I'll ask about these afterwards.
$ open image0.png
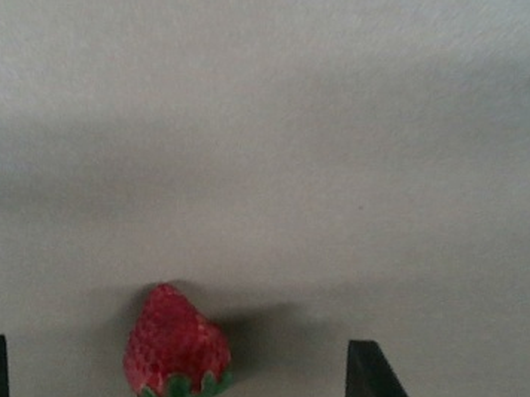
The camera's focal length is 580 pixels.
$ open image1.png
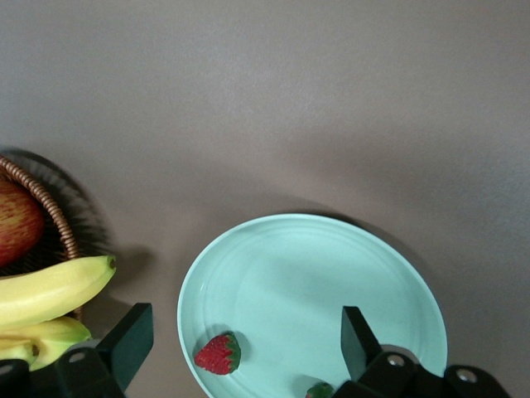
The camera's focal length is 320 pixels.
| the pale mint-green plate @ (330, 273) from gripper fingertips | 9.6 cm. |
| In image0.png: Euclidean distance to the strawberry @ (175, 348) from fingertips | 1.1 cm. |
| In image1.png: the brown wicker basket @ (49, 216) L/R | Left. |
